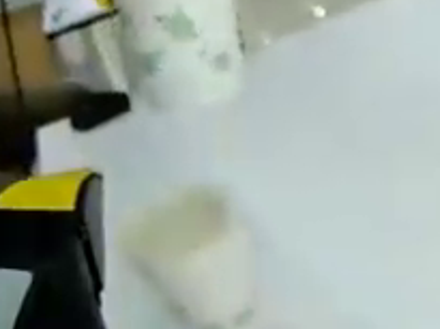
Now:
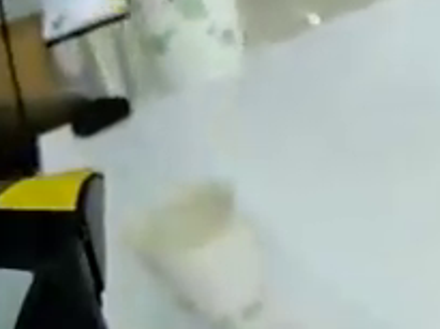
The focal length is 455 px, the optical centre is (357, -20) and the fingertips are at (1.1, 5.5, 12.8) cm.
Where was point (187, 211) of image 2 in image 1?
[183, 215]
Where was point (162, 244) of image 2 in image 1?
[156, 248]
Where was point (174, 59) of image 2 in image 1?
[165, 79]
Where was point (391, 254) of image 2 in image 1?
[389, 259]
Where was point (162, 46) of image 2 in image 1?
[151, 65]
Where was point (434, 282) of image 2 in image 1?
[431, 289]
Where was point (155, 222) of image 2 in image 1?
[152, 224]
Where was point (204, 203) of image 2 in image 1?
[198, 208]
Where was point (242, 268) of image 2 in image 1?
[235, 274]
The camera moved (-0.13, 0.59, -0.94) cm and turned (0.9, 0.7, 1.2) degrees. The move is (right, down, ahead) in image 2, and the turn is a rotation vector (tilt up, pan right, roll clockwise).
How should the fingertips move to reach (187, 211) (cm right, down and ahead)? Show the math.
In image 1: (183, 215)
Lens distortion: too large to triangulate
Depth by eye ≈ 23.9 cm
Right of the camera ≈ -10.4 cm
Down from the camera ≈ 14.1 cm
From the fingertips = (right, down, depth) - fingertips = (-10.4, 14.1, 23.9) - (1.1, 5.5, 12.8) = (-11.5, 8.6, 11.1) cm
Between the fingers? no
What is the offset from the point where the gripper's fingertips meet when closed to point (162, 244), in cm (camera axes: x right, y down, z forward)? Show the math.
In image 1: (156, 248)
Lens distortion: too large to triangulate
Depth by eye ≈ 21.2 cm
Right of the camera ≈ -11.2 cm
Down from the camera ≈ 15.1 cm
From the fingertips = (right, down, depth) - fingertips = (-11.2, 15.1, 21.2) - (1.1, 5.5, 12.8) = (-12.3, 9.6, 8.4) cm
Between the fingers? no
